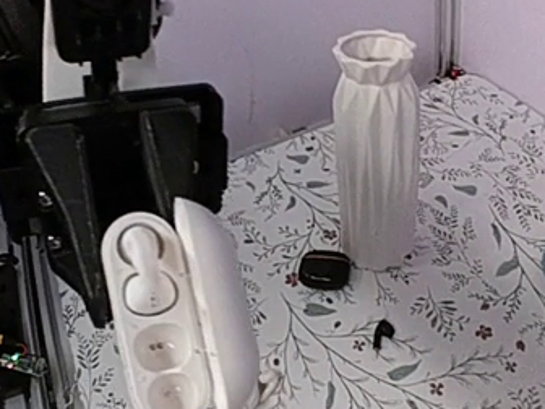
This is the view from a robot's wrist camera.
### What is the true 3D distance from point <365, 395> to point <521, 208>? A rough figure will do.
Roughly 31 centimetres.

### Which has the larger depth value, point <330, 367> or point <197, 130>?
Point <330, 367>.

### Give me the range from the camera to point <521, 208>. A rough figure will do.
Roughly 62 centimetres.

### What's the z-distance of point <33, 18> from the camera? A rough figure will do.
Roughly 24 centimetres.

